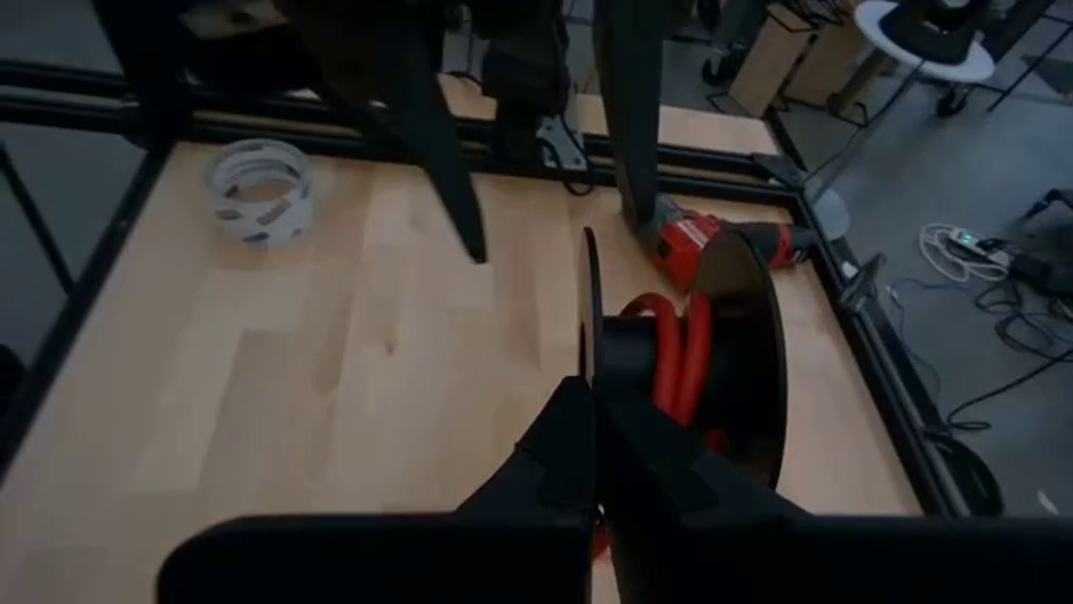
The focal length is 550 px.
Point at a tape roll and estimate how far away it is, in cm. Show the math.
Pixel: (259, 178)
Endpoints: (212, 192), (312, 192)
Size in the image = 312 - 212 = 100 px
Real size: about 9.0 cm
Distance = focal length * real size / size in the image = 550 * 9.0 / 100 = 49.5 cm
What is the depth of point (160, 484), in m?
0.38
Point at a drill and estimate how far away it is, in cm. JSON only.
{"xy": [676, 235], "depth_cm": 55.6}
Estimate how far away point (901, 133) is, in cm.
249.2
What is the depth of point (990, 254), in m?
2.01
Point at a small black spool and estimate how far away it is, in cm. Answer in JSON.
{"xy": [743, 400], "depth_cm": 12.4}
